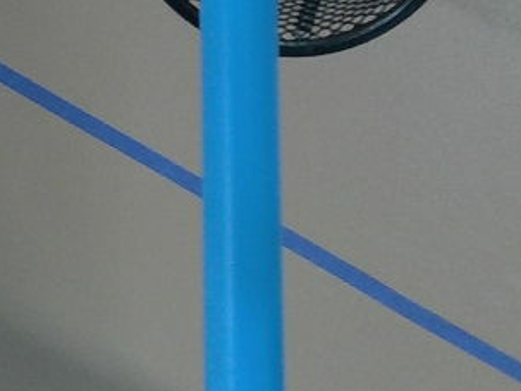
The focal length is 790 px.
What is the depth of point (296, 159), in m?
0.353
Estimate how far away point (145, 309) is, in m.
0.424
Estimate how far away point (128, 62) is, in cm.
35.4
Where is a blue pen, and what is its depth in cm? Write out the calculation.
Pixel: (241, 176)
Edges: (204, 213), (280, 212)
Span in pixels = sqrt((280 - 204)^2 + (213 - 212)^2) = 76 px
True span: about 1.4 cm
Depth = focal length * true span / span in pixels = 790 * 1.4 / 76 = 14.6 cm
